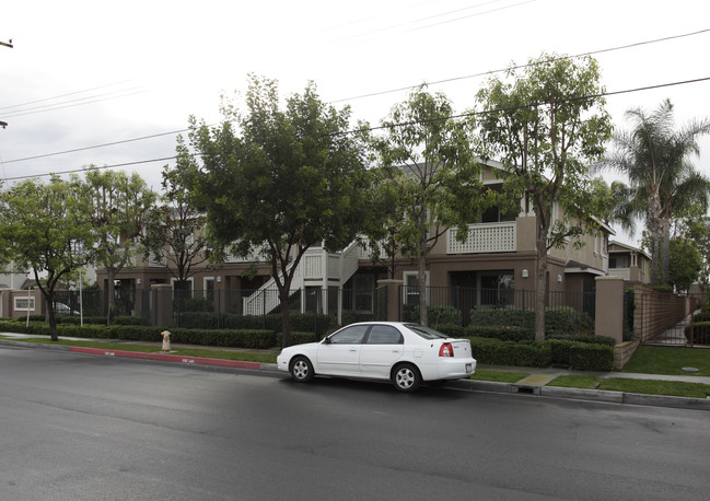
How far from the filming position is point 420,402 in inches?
412

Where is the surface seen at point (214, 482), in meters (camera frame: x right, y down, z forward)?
(-1.37, 2.27, 5.63)

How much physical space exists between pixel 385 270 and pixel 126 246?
41.1 ft

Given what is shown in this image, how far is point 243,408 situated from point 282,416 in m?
0.93

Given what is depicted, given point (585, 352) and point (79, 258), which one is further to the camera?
point (79, 258)

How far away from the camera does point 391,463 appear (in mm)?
6398

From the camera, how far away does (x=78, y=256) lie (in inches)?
937

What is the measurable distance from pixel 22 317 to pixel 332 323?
21.9 metres

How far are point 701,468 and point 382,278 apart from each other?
19.6 meters

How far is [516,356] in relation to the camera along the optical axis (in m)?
15.0

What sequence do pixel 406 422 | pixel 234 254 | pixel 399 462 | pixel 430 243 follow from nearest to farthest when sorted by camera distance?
pixel 399 462 < pixel 406 422 < pixel 234 254 < pixel 430 243

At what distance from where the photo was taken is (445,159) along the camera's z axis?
56.1 ft

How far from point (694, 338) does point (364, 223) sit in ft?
40.3

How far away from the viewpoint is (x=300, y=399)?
1058cm

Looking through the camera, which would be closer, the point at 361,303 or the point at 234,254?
the point at 234,254

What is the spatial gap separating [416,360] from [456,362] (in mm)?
783

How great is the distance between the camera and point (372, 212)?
55.3 feet

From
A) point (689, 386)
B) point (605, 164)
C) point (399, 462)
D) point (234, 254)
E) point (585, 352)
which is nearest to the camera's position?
point (399, 462)

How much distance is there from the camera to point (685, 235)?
53781mm

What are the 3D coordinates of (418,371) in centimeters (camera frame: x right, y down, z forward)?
(124, 236, 1127)

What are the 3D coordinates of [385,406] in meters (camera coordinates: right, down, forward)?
(0.53, 2.70, 9.98)

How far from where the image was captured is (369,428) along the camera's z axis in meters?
8.23

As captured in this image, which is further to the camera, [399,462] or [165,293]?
[165,293]
